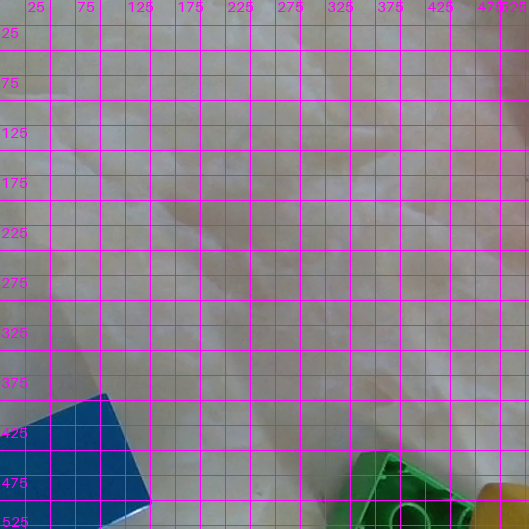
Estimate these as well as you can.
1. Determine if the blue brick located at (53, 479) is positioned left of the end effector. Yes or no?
yes
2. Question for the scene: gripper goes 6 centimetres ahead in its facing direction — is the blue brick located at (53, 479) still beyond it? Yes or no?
no
